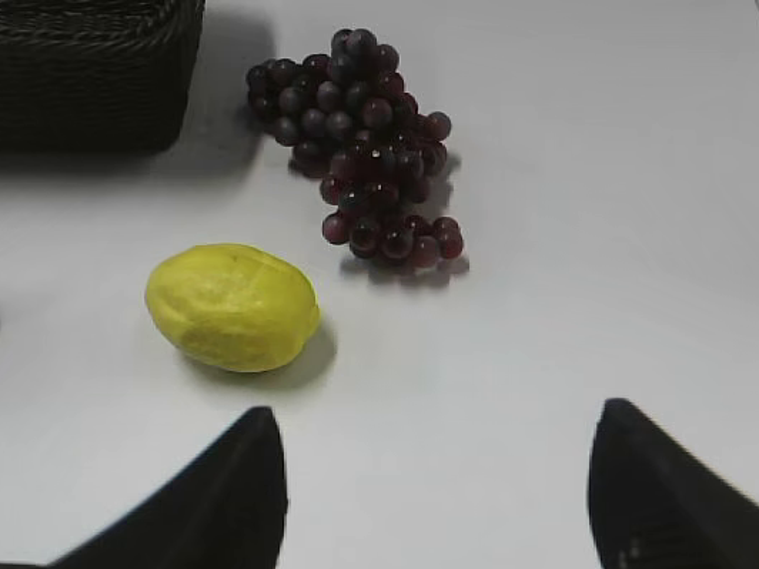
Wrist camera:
how far ahead along the gripper direction is the yellow lemon-like fruit seen at (234, 305)
(Unit: centimetres) Round it. Write numbers in words. twenty-two centimetres
Which way is the yellow lemon-like fruit seen at (234, 305) from the gripper, left or right? left
How far across, left or right, is the black basket seen at (90, 73) from the jaws, in centimetres? Round it. Write numbers in words. left by twenty centimetres
how far do I still have to push forward to be even with the black basket seen at (90, 73)
(Unit: centimetres) Round it. Write numbers in words. thirty-four centimetres
